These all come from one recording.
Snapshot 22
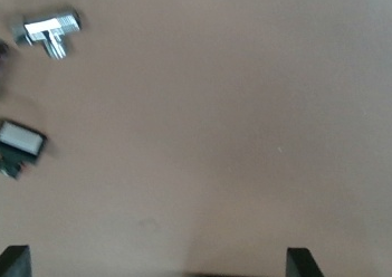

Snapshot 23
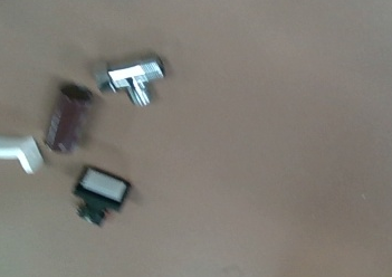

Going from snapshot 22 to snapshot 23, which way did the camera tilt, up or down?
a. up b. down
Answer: a
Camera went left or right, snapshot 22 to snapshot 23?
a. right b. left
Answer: b
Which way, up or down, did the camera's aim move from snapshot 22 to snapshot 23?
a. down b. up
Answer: b
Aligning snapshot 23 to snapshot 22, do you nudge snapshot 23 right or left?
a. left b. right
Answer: a
